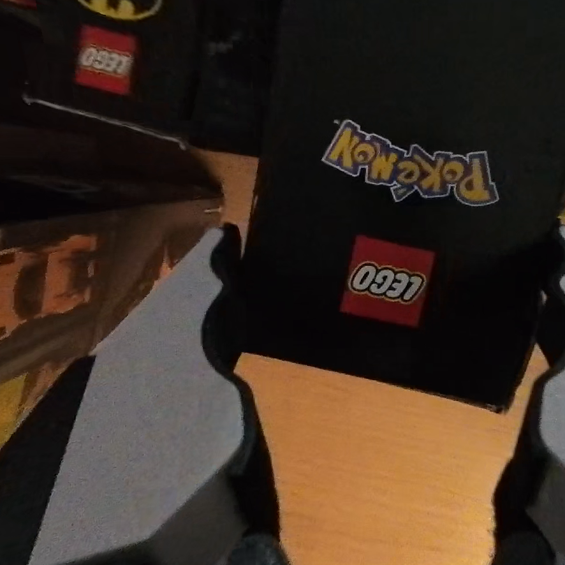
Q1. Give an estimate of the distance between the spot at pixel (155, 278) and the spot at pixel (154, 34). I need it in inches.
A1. 7.4 in

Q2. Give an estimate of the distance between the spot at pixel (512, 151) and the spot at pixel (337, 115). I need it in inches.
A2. 1.6 in

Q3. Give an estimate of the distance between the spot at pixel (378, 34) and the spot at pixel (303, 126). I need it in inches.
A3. 1.0 in

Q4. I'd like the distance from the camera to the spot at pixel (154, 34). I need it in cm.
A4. 13.8 cm

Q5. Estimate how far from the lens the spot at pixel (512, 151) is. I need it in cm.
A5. 10.8 cm

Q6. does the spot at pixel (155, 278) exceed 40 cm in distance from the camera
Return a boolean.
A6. false

